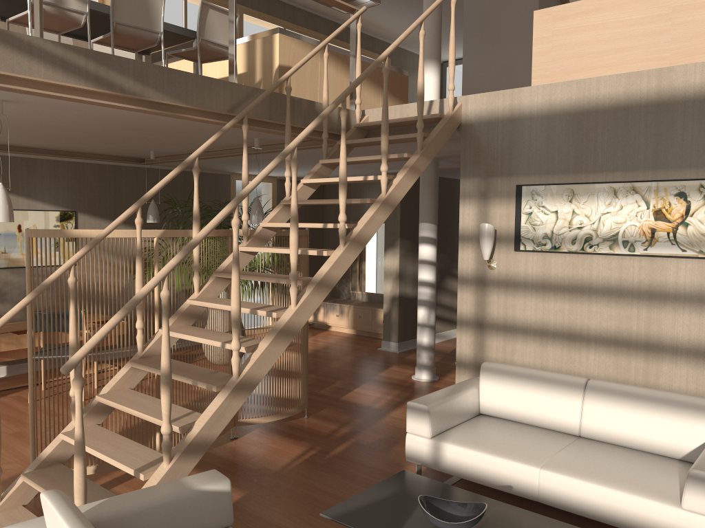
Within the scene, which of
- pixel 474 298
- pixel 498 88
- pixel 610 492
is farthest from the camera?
pixel 498 88

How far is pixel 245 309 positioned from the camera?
143 inches

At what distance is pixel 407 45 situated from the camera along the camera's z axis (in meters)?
11.6

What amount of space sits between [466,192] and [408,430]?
75.9 inches

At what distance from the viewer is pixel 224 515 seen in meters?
2.63

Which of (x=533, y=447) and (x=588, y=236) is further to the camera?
(x=588, y=236)

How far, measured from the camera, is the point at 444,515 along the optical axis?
2880mm

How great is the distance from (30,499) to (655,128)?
4293 millimetres

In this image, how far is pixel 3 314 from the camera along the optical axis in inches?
257

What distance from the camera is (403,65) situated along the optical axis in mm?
11797

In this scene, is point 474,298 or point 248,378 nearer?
point 248,378

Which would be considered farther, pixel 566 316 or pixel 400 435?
pixel 400 435

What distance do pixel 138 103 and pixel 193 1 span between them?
4934mm

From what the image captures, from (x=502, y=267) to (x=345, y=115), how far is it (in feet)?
5.67

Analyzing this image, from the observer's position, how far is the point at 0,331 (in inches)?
236

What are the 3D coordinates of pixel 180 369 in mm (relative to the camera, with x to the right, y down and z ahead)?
(-990, 609, 3518)

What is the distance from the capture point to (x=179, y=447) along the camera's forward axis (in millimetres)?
2976

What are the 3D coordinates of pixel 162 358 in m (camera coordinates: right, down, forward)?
(-0.89, 0.44, 2.87)

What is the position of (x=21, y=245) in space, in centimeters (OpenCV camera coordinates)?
(-359, -20, 662)

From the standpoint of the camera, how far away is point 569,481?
3208 mm

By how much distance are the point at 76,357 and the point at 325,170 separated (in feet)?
9.34

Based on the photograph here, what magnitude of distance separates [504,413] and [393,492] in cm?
123

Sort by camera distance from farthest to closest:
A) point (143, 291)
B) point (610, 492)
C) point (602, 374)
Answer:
point (602, 374), point (610, 492), point (143, 291)
